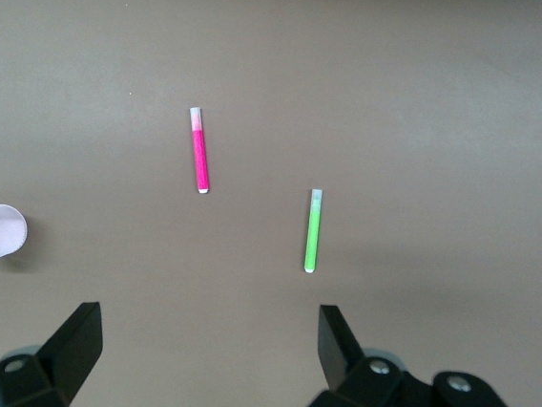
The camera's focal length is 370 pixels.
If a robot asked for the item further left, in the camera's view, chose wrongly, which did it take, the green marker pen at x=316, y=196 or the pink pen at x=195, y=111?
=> the green marker pen
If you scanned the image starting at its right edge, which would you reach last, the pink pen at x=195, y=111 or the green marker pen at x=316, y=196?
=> the pink pen
